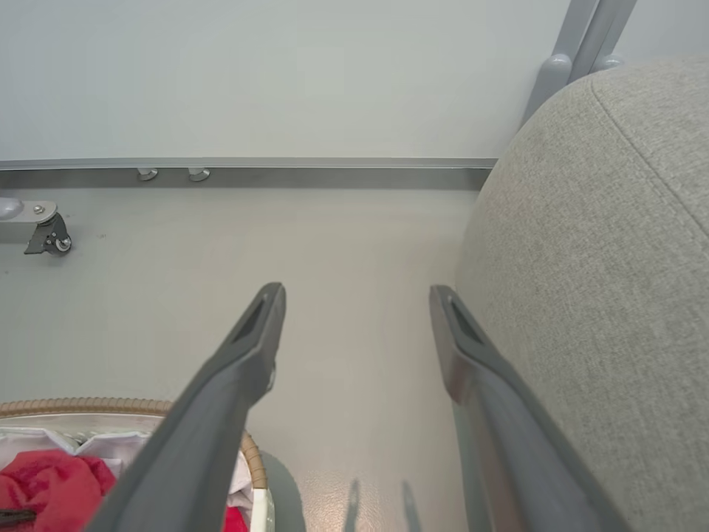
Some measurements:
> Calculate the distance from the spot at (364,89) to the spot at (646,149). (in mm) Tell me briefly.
Close to 389 mm.
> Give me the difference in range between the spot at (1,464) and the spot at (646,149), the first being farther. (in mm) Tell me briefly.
102 mm behind.
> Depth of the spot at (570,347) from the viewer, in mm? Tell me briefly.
178 mm, roughly.
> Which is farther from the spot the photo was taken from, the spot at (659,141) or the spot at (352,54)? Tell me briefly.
I'd go with the spot at (352,54).
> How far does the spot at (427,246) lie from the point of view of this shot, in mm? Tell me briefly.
About 565 mm from the camera.
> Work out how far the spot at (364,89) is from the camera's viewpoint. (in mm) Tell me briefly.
Its depth is about 495 mm.
